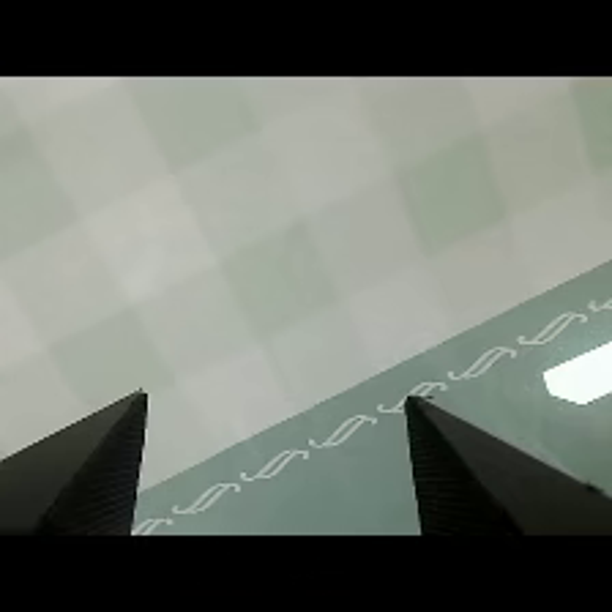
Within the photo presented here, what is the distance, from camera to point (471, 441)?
9.7cm

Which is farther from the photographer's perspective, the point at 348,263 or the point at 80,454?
the point at 348,263

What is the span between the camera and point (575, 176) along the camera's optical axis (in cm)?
27.6

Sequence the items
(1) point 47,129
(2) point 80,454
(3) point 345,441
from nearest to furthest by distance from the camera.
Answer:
(2) point 80,454 → (1) point 47,129 → (3) point 345,441

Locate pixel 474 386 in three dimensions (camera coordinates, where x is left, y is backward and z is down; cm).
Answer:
(-8.6, -30.1, 3.2)

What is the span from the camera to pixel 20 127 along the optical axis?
24.1cm

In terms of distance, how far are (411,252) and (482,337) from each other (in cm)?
5.3

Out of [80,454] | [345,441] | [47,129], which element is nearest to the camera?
[80,454]

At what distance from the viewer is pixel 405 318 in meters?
0.286

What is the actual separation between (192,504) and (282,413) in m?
0.060

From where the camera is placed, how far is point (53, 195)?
0.820ft

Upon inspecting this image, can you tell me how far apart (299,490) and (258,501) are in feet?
0.064

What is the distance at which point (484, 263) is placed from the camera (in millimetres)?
283

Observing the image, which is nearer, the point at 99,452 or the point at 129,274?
the point at 99,452

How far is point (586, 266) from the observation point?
0.289m

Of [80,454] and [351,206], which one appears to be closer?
[80,454]

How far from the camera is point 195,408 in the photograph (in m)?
0.286

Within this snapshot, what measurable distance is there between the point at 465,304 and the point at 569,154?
2.95 inches

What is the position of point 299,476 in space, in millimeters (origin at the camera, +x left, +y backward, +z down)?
(-6, -303, 74)

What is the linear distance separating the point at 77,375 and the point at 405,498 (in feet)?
0.532

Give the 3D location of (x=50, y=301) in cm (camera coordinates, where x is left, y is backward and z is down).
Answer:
(9.4, -26.3, -0.6)

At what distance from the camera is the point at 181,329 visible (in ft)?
0.899
